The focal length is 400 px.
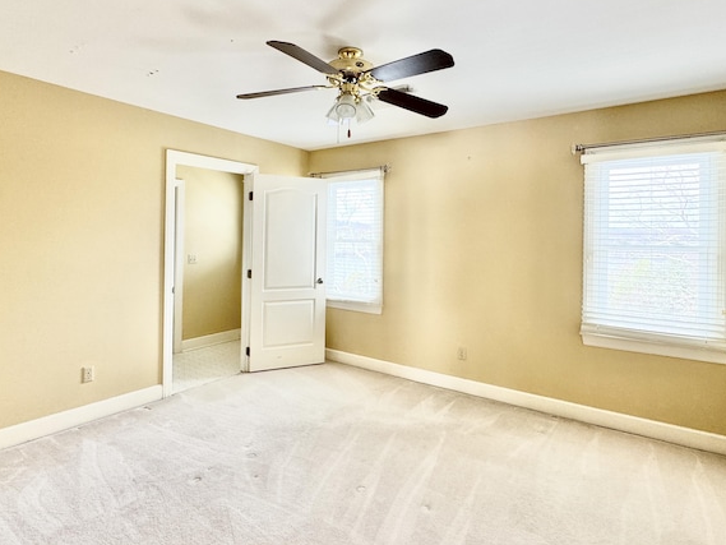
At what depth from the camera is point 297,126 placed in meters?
3.84

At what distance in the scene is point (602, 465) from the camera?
8.63 ft

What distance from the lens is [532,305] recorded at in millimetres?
3478

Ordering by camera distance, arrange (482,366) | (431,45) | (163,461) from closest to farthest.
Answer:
(431,45) < (163,461) < (482,366)

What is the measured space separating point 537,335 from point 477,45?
7.78ft

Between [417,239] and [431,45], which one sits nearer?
[431,45]

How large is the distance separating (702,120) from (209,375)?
4.75 m

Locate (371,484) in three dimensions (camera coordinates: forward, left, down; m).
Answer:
(2.37, -0.05, 1.23)

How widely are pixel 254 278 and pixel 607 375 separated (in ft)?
10.9

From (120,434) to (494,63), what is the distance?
3.56 m

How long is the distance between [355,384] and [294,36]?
305 centimetres

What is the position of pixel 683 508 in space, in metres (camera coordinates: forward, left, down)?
(2.21, -1.74, 1.28)

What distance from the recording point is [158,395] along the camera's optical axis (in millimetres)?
3578

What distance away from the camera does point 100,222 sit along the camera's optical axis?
314 centimetres

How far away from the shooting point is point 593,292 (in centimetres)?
319

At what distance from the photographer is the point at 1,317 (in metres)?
2.68

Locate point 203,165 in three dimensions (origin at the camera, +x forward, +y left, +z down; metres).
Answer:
(3.82, 1.53, -1.03)

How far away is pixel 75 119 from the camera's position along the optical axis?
2.94 meters

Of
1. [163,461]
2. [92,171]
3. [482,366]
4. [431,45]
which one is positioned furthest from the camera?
[482,366]

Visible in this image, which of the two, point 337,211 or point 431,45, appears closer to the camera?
point 431,45

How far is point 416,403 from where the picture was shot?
3.56m

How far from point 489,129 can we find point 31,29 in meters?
3.29

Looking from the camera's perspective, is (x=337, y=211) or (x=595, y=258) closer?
(x=595, y=258)
